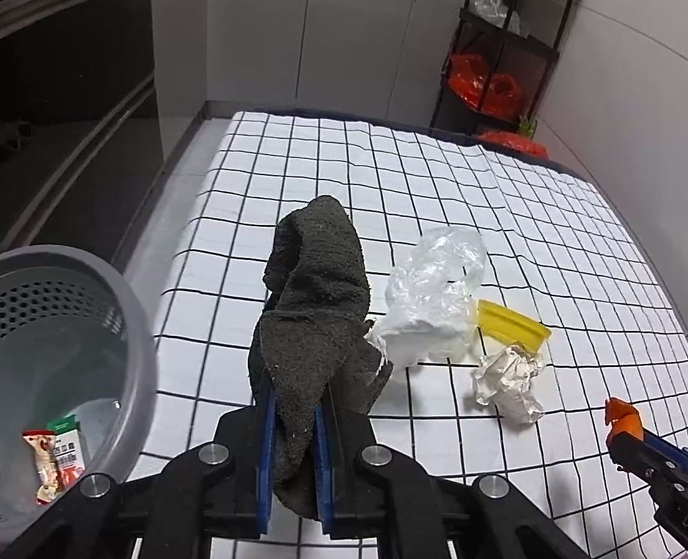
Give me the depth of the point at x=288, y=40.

115.0 centimeters

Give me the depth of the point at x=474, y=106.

101.5 centimeters

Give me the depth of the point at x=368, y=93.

132.1 centimeters

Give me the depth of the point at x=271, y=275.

15.5 centimeters

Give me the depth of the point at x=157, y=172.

93.5 centimeters

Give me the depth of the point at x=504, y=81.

94.8 centimeters

